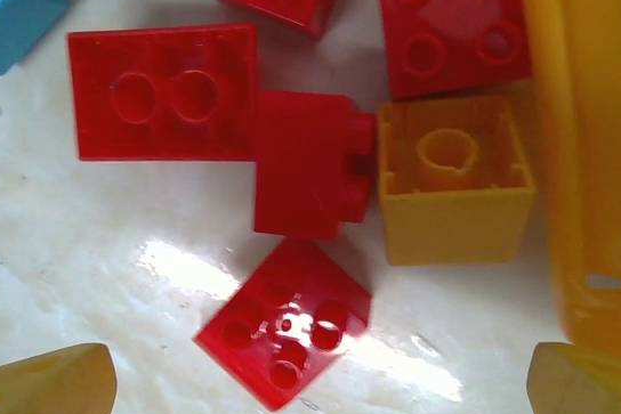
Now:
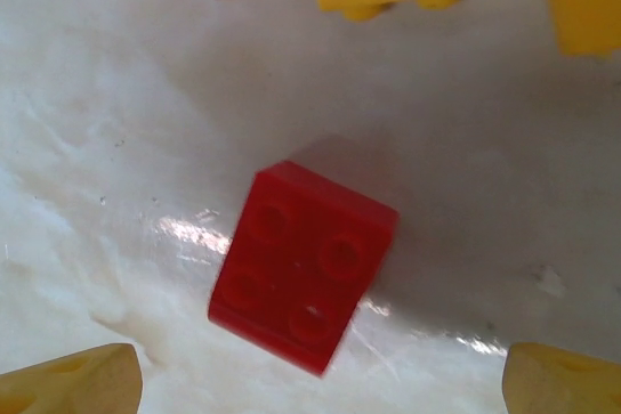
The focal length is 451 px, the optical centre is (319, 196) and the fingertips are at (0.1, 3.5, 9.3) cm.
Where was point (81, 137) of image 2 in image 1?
[150, 295]
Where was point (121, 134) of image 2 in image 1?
[186, 297]
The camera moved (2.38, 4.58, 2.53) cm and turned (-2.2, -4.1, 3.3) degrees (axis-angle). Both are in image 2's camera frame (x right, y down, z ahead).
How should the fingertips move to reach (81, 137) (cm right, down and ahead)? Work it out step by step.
Match in image 1: (150, 295)
Lens distortion: small
Without the rotation = (150, 295) rotated by (2.2, 4.1, -3.3) degrees = (192, 283)
Shift in y = 283 − 137 = 146 px
Pixels from centre = 283 − 196 = 87 px
Depth = (focal length × move down − pixels from centre × move ahead) / shift = (451 × 4.58 − 87 × 2.53) / 146 = (2065.58 − 220.11) / 146 = 1845.47 / 146 = 12.6 cm
Right of the camera = (x − centre x) × depth / focal length = (81 − 319) × 12.6 / 451 = -6.6 cm
Down from the camera = (y − centre y) × depth / focal length = (137 − 196) × 12.6 / 451 = -1.6 cm
From the fingertips = (right, down, depth) − fingertips = (-6.6, -1.6, 12.6) − (0.1, 3.5, 9.3) = (-6.7, -5.1, 3.3) cm
If I closed now, would that point be between the fingertips? no
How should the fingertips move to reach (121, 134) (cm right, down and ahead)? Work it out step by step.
Match in image 1: (186, 297)
Lens distortion: small
Without the rotation = (186, 297) rotated by (2.2, 4.1, -3.3) degrees = (227, 284)
Shift in y = 284 − 134 = 150 px
Pixels from centre = 284 − 196 = 88 px
Depth = (focal length × move down − pixels from centre × move ahead) / shift = (451 × 4.58 − 88 × 2.53) / 150 = (2065.58 − 222.64) / 150 = 1842.94 / 150 = 12.3 cm
Right of the camera = (x − centre x) × depth / focal length = (121 − 319) × 12.3 / 451 = -5.4 cm
Down from the camera = (y − centre y) × depth / focal length = (134 − 196) × 12.3 / 451 = -1.7 cm
From the fingertips = (right, down, depth) − fingertips = (-5.4, -1.7, 12.3) − (0.1, 3.5, 9.3) = (-5.5, -5.2, 3.0) cm
If I closed now, would that point be between the fingertips? no
